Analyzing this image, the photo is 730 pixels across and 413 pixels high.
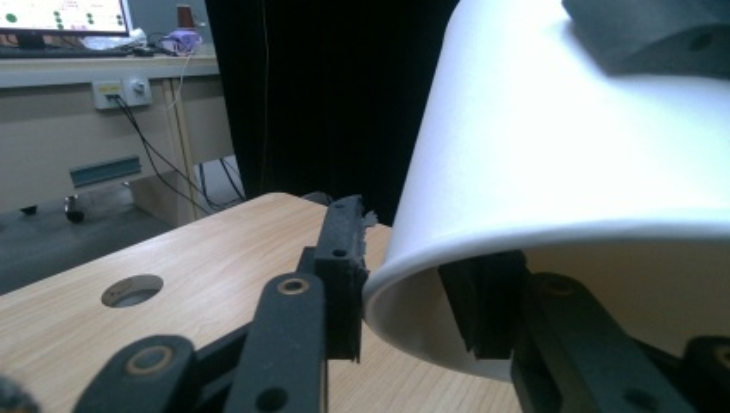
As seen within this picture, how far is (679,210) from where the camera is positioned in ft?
0.150

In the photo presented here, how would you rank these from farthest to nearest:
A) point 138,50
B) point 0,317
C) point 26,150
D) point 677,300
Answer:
point 138,50, point 26,150, point 0,317, point 677,300

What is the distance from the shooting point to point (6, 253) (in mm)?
1437

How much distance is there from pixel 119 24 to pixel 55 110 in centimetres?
53.2

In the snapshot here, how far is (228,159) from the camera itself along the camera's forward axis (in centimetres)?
168.6

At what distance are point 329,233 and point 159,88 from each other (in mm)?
1485

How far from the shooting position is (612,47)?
61 mm

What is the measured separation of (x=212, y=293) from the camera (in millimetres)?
339

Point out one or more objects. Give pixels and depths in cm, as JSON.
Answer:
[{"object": "table", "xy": [131, 289], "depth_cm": 34.1}, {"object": "paper cup", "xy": [551, 172], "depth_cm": 5.6}]

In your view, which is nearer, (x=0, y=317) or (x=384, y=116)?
(x=0, y=317)

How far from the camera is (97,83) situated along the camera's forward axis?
115.8 cm

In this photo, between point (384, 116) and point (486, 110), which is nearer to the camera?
point (486, 110)

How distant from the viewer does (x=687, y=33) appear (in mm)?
54

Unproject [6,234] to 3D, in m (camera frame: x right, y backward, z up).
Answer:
(-1.519, -1.569, -0.119)

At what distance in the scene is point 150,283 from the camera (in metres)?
0.352

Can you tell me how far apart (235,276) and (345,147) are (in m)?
1.027

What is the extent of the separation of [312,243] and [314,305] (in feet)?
1.196

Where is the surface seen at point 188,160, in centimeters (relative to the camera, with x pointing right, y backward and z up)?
(-70.8, -149.0, 18.4)
